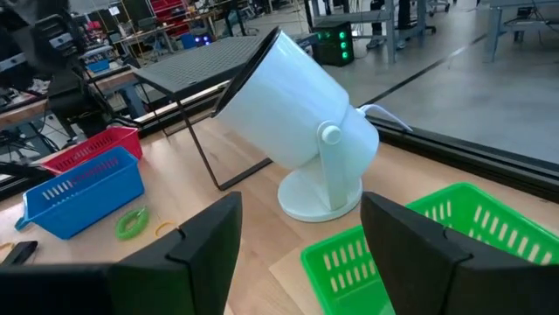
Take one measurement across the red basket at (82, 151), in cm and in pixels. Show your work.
Physical size: about 16.1 cm
Edges: (55, 156), (138, 140)
Size in pixels = sqrt((138 - 55)^2 + (156 - 140)^2) = 85 px
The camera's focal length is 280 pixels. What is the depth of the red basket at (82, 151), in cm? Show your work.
Depth = focal length * physical size / size in pixels = 280 * 16.1 / 85 = 53.0 cm
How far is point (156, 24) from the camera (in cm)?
379.5
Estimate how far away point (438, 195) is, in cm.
22.9
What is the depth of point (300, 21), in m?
3.957
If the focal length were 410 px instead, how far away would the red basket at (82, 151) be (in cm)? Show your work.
Depth = focal length * physical size / size in pixels = 410 * 16.1 / 85 = 77.7 cm
